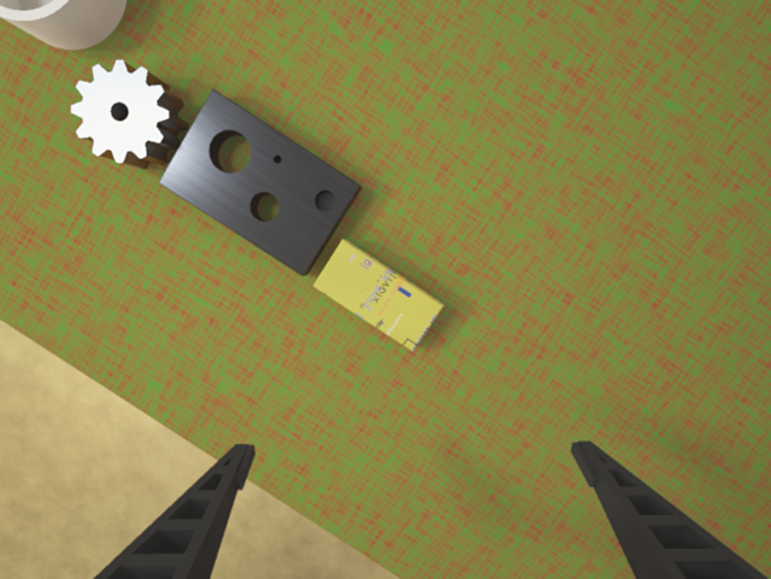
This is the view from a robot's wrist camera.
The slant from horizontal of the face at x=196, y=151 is 0 degrees.
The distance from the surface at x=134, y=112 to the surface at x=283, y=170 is 7.9 cm.
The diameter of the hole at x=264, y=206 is 1.6 cm.
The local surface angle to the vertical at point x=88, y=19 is 0 degrees.
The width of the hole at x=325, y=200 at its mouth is 1.1 cm.
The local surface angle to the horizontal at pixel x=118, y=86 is 0 degrees.
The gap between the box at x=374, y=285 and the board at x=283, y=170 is 0.7 cm.
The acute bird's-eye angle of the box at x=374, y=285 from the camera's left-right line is 33 degrees.
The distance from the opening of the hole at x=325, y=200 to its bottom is 1.0 cm.
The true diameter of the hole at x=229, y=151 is 2.3 cm.
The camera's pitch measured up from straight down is 6 degrees.
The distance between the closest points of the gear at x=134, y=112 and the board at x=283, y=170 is 0.5 cm.
